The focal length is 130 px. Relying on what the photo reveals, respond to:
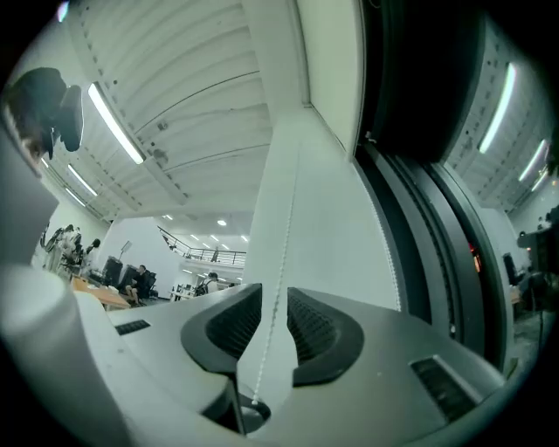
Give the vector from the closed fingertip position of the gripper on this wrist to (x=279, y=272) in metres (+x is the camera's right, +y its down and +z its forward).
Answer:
(0.012, 0.024, 0.096)

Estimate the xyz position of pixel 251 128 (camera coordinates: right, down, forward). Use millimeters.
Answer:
(-216, -837, 995)

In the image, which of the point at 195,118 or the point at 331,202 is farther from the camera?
the point at 195,118

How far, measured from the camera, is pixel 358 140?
0.26 metres

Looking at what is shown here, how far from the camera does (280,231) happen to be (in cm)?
24.0

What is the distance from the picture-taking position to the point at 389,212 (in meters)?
0.18

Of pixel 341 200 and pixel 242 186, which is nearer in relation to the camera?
pixel 341 200

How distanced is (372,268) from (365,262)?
1.5 centimetres

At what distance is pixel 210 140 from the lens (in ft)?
3.60

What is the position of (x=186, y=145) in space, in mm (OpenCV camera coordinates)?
(-949, -844, 1123)

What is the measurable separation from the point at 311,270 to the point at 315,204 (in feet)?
0.42

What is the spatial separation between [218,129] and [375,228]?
1.37 m

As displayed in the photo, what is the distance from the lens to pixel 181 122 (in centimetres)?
89.9

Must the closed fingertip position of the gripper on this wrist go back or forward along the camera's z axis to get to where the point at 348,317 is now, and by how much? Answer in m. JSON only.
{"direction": "back", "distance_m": 0.051}

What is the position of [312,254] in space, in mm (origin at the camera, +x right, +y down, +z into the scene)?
(59, 49, 208)

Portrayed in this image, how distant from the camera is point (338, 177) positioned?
280 mm

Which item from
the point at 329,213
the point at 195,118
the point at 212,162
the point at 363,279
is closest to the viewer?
the point at 363,279

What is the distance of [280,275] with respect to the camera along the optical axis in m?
0.20

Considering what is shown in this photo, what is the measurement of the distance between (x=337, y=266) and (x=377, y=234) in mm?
96

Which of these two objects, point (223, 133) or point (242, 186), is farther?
point (242, 186)

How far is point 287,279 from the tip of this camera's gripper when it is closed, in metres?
0.10

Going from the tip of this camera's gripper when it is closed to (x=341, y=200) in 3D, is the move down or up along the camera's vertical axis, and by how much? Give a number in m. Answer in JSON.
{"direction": "up", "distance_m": 0.102}

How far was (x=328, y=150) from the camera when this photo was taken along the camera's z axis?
34.1 centimetres

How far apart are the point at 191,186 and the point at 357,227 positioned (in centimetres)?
209.2

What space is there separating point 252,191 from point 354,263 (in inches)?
64.89

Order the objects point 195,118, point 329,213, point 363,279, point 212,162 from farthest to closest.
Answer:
1. point 212,162
2. point 195,118
3. point 329,213
4. point 363,279

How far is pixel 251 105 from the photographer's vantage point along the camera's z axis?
2.683ft
